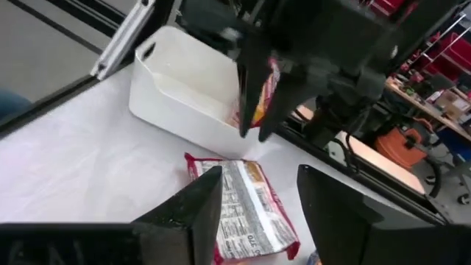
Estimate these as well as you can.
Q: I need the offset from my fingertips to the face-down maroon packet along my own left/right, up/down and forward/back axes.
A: 0.0 inches to the left, then 4.3 inches down, then 4.2 inches forward
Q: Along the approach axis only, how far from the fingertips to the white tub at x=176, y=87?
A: Approximately 11.8 inches
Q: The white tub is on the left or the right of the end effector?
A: Left
